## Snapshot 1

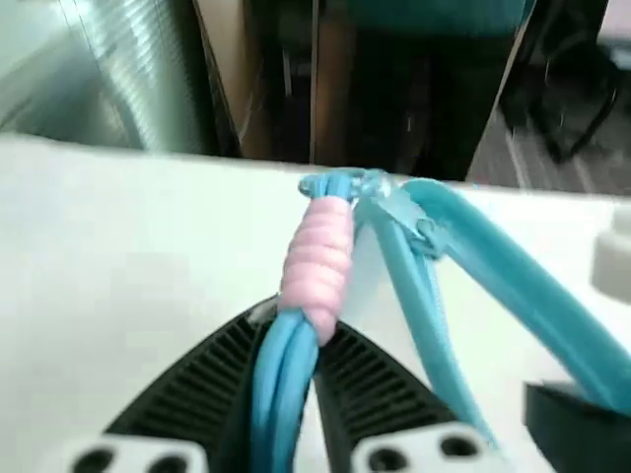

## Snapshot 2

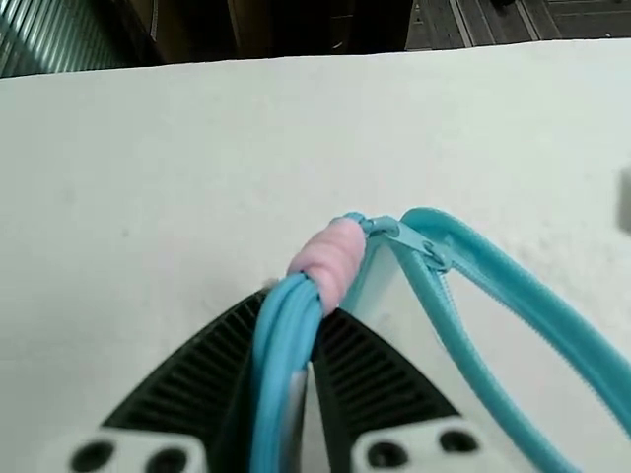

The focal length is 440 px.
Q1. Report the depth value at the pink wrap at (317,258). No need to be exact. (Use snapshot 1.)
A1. 120 millimetres

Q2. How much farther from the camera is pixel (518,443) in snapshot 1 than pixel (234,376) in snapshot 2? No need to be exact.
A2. 259 millimetres

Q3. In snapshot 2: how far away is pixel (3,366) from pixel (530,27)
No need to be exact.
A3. 1722 millimetres

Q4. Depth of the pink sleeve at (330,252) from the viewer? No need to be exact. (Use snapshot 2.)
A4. 123 millimetres

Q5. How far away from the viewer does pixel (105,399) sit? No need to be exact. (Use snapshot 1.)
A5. 382 millimetres

